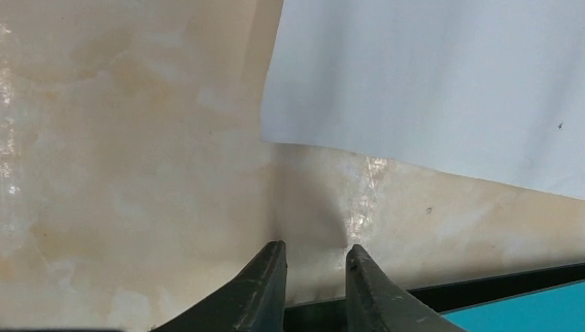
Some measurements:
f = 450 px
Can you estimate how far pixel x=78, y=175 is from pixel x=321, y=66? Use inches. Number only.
3.0
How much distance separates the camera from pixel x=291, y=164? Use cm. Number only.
13.9
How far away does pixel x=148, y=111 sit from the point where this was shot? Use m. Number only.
0.127
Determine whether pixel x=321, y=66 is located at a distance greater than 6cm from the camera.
Yep.
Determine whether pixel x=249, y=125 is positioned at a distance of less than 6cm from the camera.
Nope.
